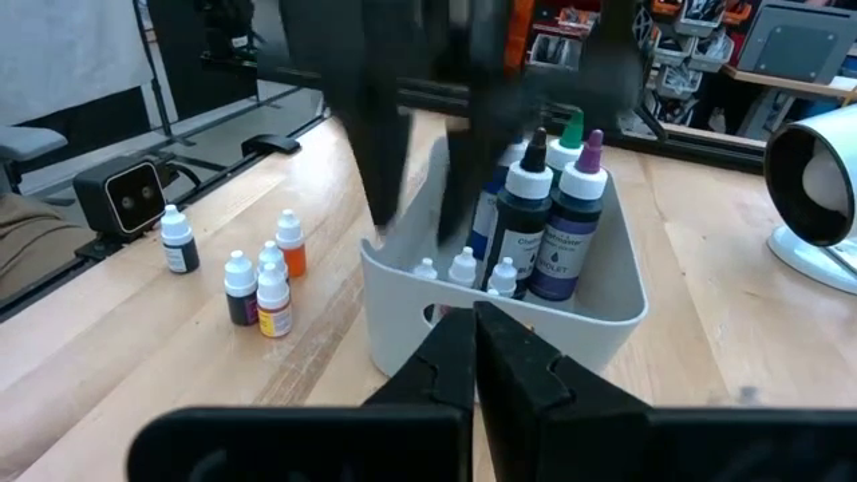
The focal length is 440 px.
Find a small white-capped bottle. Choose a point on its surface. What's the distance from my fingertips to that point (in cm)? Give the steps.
Where the fingertips would meet: pixel (473, 316), depth ≈ 10.9 cm
Small white-capped bottle: pixel (177, 233), depth ≈ 28.3 cm
Forward = object depth − fingertip depth = 28.3 − 10.9 = 17.4 cm
Right of the fingertips ≈ -17.6 cm
Down from the fingertips ≈ -2.4 cm
Total distance = √(forward² + right² + down²) = √(17.4² + (-17.6)² + (-2.4)²) = 24.9 cm
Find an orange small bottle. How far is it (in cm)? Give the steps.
Location: (289, 234)
Opposite edges: (286, 210), (294, 277)
Size in pixels = √((294 − 286)² + (277 − 210)²) = 67 px
Real size ≈ 4.8 cm
Depth = focal length × real size / size in pixels = 440 × 4.8 / 67 = 31.5 cm
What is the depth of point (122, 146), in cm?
216.6
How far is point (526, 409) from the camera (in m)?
0.065
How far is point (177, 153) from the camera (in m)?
2.253
